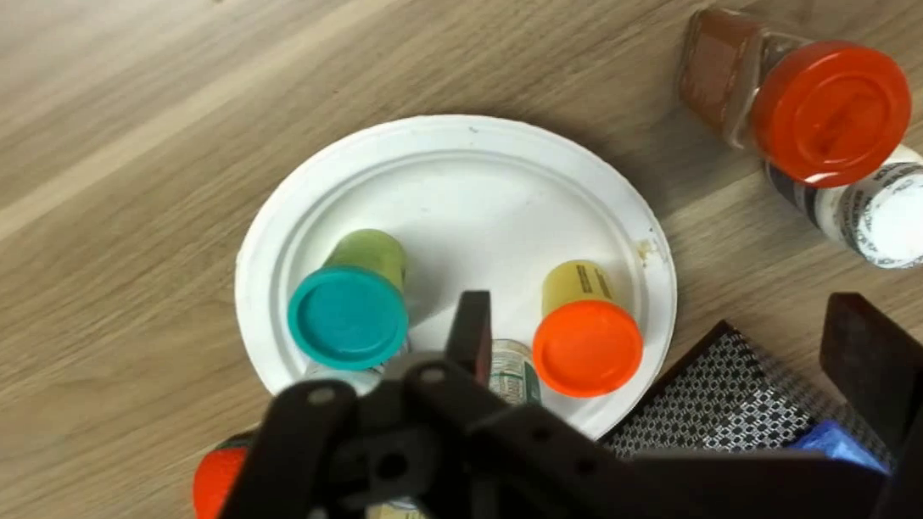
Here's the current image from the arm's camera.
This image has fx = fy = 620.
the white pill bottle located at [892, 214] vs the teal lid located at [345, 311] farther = the teal lid
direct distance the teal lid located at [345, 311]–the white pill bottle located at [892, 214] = 0.223 m
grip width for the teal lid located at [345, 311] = 0.050 m
